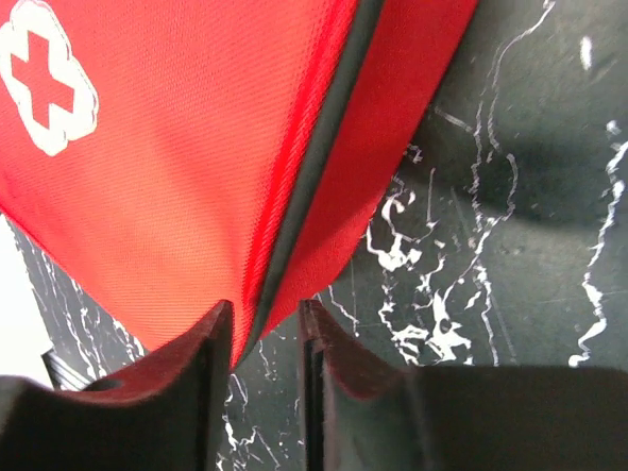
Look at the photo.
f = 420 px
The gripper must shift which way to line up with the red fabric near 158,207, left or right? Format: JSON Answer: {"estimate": "left"}
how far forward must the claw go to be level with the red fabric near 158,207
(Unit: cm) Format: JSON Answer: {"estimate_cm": 4.2}
